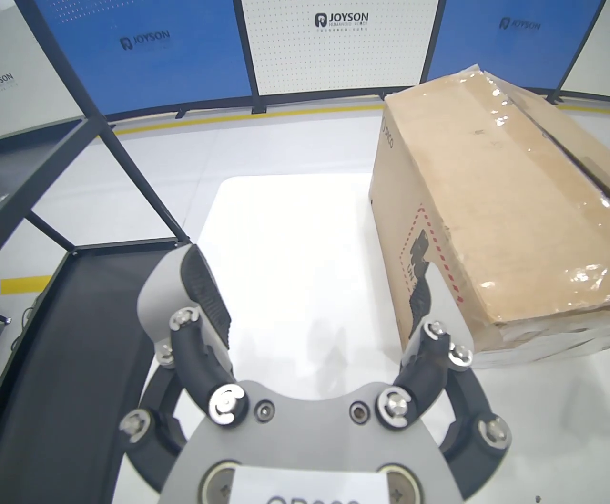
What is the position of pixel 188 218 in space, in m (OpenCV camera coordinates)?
(-0.686, -0.192, 1.276)

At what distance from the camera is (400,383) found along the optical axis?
0.072 m

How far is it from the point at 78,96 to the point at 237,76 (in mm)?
1867

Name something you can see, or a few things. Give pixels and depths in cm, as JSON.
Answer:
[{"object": "box", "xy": [495, 191], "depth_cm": 17.1}]

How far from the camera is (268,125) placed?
6.079ft

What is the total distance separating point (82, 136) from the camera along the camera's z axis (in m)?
0.349

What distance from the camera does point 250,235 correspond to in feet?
1.257

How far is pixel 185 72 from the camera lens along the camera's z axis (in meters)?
1.698

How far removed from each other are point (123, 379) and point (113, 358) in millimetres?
59

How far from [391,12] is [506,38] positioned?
1.024 metres

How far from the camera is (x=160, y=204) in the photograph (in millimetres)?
538

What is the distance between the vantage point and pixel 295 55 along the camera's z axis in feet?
5.672

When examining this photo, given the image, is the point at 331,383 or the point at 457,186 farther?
the point at 331,383

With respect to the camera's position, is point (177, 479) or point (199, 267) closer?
point (177, 479)

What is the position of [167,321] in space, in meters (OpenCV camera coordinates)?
(-0.053, 0.026, 0.084)

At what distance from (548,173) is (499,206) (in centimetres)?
6.0

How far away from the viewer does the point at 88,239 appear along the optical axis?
121.1 centimetres

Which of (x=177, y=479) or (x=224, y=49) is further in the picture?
(x=224, y=49)
